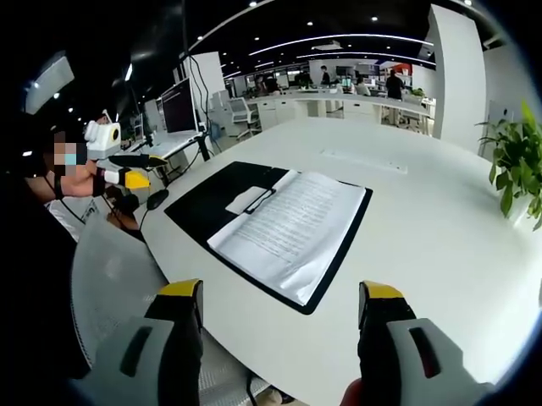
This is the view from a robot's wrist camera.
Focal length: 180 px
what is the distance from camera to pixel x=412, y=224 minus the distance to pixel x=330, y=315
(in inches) 3.4 inches
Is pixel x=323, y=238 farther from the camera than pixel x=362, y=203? no
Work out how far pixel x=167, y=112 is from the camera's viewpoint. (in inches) 25.8 inches
